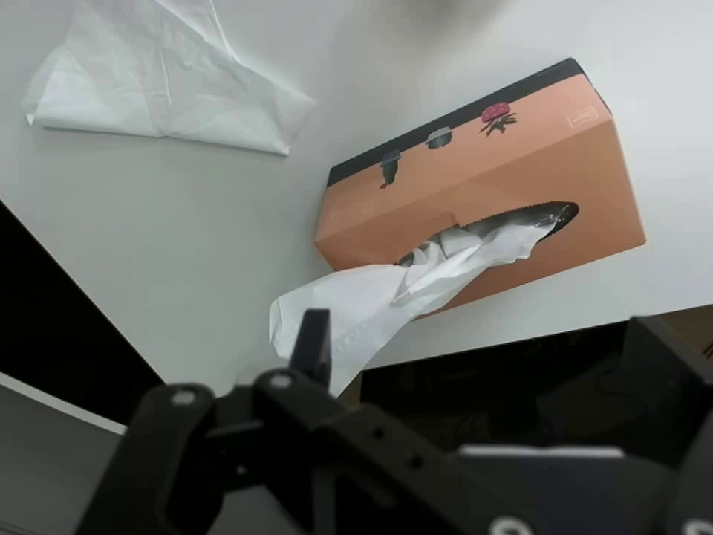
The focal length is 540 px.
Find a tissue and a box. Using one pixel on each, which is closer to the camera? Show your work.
Tissue: at (145, 75), depth ≈ 47.5 cm
Box: at (521, 151), depth ≈ 37.9 cm
Compare the depths: 37.9 < 47.5
Closer: box
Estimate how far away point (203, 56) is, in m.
0.464
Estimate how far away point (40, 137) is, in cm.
52.5
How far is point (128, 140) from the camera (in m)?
0.522
